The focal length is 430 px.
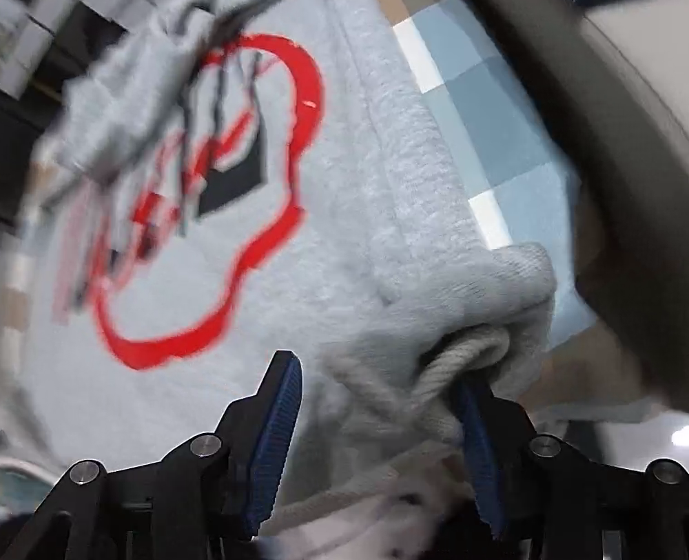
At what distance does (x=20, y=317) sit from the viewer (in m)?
0.454

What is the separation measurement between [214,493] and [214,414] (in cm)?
11.8

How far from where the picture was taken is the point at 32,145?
1.557m

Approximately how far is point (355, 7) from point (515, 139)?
116 millimetres

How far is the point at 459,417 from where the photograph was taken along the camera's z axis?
0.101 meters

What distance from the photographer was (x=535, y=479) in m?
0.068

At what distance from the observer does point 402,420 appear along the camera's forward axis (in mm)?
105

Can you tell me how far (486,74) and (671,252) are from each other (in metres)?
0.105

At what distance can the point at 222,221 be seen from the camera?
216 mm

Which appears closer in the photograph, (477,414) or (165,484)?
(165,484)

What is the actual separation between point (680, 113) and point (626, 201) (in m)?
0.050

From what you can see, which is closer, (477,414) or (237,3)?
(477,414)

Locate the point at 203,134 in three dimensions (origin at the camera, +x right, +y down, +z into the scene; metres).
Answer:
(-0.095, -0.095, 0.261)

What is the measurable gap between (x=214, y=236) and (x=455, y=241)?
133 millimetres

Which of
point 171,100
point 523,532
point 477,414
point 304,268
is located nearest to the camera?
point 523,532

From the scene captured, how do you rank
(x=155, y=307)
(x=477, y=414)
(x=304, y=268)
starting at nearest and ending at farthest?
(x=477, y=414) < (x=304, y=268) < (x=155, y=307)

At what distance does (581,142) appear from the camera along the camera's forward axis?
0.422 feet

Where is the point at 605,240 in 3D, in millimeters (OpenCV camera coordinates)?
(88, -12, 125)

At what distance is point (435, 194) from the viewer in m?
0.141

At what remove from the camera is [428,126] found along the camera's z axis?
0.150 meters

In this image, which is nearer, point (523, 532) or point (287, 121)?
point (523, 532)

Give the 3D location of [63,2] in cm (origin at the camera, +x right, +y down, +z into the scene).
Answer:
(-105.7, -97.1, 104.2)

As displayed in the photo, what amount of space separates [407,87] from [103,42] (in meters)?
1.923
